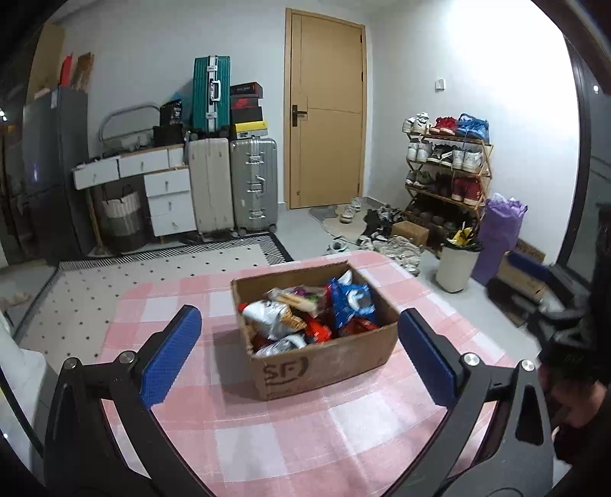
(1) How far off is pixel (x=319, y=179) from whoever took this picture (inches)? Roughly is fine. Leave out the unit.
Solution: 95
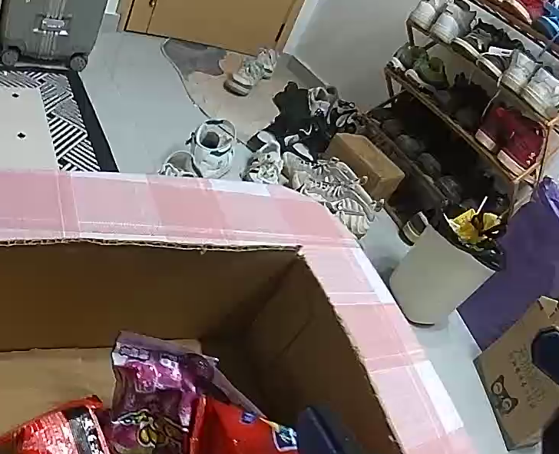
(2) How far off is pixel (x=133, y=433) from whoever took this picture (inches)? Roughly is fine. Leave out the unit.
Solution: 9
